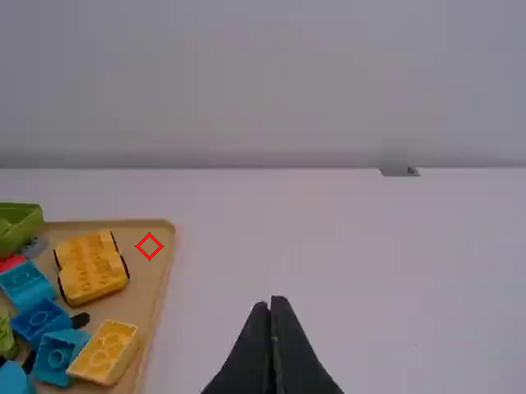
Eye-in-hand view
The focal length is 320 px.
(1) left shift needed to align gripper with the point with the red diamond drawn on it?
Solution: yes
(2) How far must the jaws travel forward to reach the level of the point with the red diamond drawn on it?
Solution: 25.3 cm
